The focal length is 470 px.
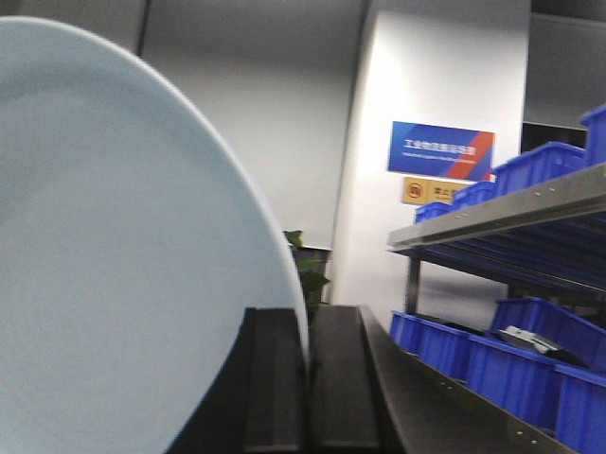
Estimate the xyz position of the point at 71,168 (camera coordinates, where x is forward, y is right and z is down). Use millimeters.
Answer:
(150, -73, -14)

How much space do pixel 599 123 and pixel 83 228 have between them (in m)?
1.108

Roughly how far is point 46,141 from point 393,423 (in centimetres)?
13.7

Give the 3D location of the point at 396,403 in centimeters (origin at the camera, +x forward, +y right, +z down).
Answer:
(7.5, 1.5, 3.1)

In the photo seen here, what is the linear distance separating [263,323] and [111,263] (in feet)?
0.229

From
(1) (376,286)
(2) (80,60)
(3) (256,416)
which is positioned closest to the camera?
(3) (256,416)

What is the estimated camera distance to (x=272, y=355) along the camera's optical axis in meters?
0.090

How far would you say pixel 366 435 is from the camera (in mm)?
74

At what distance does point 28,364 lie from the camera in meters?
0.151

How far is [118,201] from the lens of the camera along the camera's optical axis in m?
0.145

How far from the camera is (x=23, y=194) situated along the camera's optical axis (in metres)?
0.154

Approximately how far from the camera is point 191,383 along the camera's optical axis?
136 millimetres

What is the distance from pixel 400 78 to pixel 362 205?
0.710 meters

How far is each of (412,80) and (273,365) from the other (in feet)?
8.377

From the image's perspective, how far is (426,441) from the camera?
6.5 cm

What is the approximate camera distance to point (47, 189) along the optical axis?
15.3 cm

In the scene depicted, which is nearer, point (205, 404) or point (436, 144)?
point (205, 404)

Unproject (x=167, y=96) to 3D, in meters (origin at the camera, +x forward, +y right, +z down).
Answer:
(0.121, -0.035, -0.029)

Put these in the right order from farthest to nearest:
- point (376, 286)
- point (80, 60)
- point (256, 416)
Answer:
point (376, 286)
point (80, 60)
point (256, 416)

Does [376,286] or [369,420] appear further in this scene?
[376,286]

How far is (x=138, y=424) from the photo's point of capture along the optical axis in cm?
14.0

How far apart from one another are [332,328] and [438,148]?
2434 millimetres
